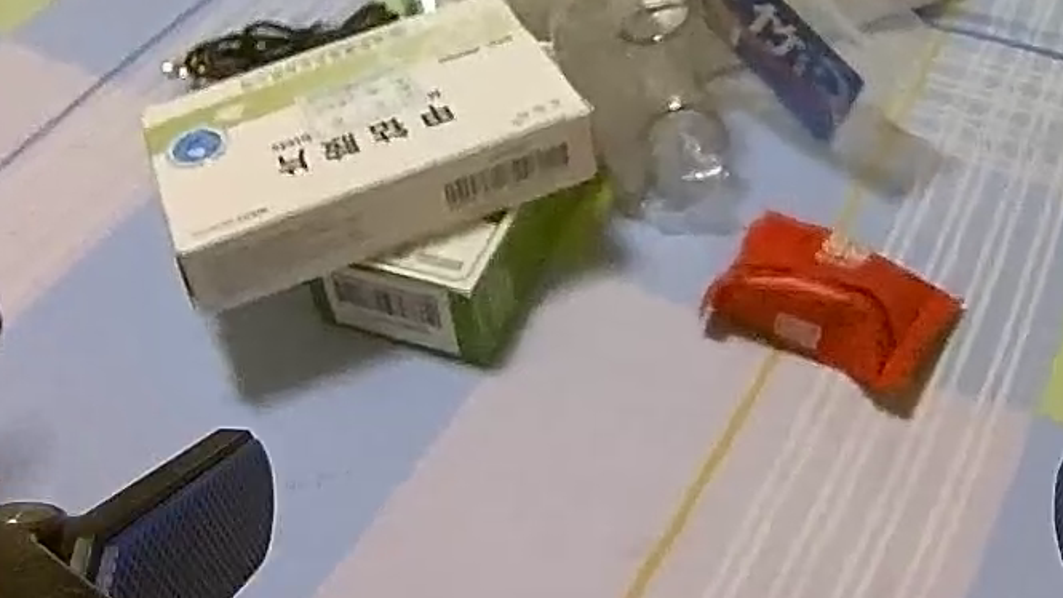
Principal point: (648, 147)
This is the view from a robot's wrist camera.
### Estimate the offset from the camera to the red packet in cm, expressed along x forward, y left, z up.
[31.6, -4.1, -3.7]

